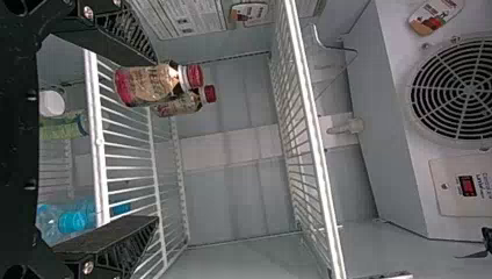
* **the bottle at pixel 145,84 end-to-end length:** 13.2 cm.
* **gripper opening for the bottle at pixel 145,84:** 5.7 cm.
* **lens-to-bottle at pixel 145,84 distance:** 38.2 cm.
